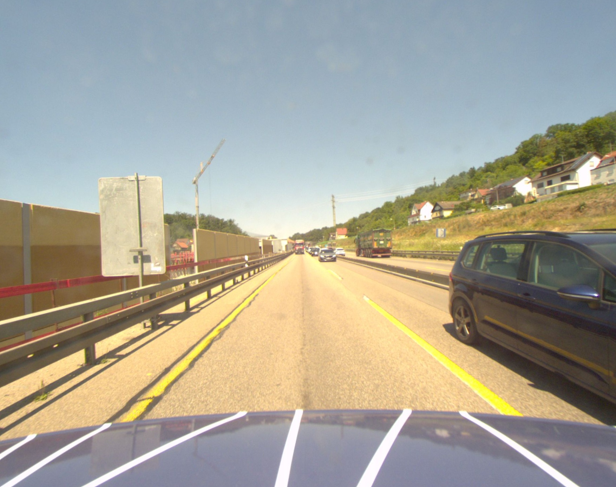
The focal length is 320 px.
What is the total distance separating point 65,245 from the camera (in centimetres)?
1051

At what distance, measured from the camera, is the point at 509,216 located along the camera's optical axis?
67.4 metres

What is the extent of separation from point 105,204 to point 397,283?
11.2m

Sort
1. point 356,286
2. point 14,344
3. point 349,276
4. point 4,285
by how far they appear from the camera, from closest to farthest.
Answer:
point 14,344 → point 4,285 → point 356,286 → point 349,276

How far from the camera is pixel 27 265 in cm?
899

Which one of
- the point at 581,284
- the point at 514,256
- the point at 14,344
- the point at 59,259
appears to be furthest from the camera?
the point at 59,259

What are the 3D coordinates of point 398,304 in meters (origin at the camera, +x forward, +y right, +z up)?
(9.02, 2.52, -1.70)

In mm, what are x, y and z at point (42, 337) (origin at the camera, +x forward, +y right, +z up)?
(3579, -3078, -1081)

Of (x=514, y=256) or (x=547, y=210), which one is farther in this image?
(x=547, y=210)

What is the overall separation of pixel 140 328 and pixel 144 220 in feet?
7.70

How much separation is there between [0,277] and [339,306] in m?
9.02

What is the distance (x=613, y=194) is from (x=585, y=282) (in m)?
61.6

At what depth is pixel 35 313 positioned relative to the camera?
9.14m

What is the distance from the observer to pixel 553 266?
463 centimetres

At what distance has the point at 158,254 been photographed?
6453 mm

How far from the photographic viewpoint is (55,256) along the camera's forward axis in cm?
1002

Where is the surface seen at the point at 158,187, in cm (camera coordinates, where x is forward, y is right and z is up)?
(654, -310, 114)

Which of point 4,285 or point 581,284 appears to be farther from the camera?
point 4,285

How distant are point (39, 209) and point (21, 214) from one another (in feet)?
2.07

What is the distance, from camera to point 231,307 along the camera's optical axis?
30.4 ft

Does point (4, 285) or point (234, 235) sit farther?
point (234, 235)

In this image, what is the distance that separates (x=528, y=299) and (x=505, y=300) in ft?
0.72

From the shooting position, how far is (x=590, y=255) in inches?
151
